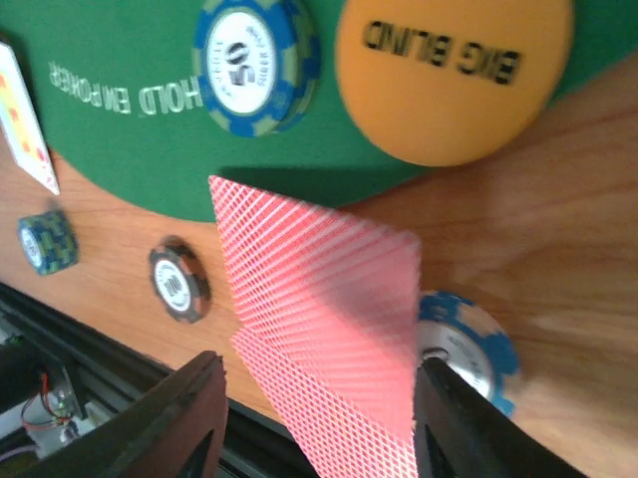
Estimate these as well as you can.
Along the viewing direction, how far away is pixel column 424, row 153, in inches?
Its depth is about 3.5 inches.
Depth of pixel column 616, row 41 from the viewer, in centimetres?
6.7 centimetres from the camera.
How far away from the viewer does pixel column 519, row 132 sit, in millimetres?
About 76 millimetres from the camera.
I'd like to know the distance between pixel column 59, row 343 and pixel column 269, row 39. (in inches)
Roughly 15.1 inches in a straight line.
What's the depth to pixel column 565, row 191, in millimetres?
About 80 millimetres from the camera.
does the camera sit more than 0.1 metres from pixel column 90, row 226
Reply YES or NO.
YES
